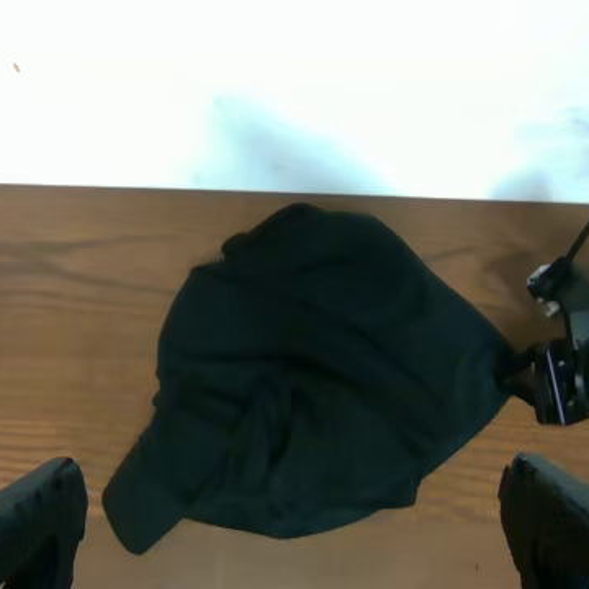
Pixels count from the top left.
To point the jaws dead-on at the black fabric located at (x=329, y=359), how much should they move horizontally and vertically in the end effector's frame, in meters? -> right: 0.032 m, then down: 0.202 m
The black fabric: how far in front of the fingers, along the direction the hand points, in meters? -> 0.352 m
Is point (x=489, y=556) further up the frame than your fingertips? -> no
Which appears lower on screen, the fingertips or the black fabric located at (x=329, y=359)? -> the fingertips
